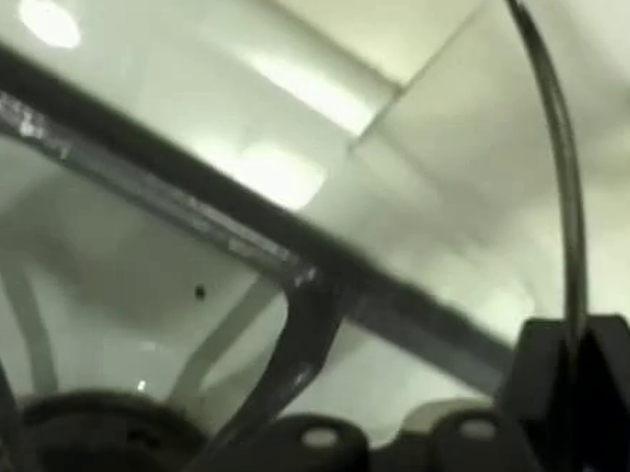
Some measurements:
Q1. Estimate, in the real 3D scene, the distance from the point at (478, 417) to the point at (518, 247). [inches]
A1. 5.0 inches

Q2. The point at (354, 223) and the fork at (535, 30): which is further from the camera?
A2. the point at (354, 223)

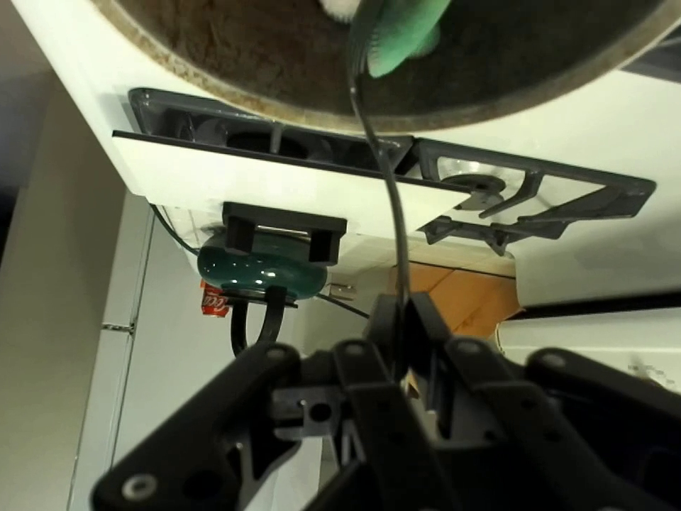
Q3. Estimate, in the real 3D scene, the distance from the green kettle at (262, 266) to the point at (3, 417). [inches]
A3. 70.1 inches

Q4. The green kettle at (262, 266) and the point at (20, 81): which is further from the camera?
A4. the point at (20, 81)

